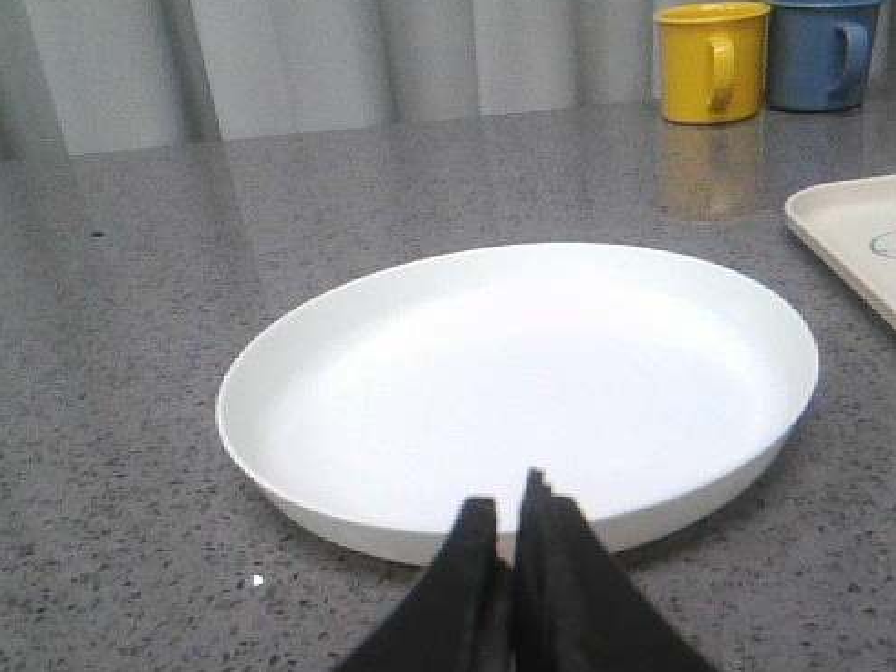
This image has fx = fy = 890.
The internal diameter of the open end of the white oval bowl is 17.9 centimetres.
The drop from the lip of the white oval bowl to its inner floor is 1.9 centimetres.
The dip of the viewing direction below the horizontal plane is 25 degrees.
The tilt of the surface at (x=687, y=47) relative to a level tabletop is 87 degrees.
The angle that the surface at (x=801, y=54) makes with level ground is 87 degrees.
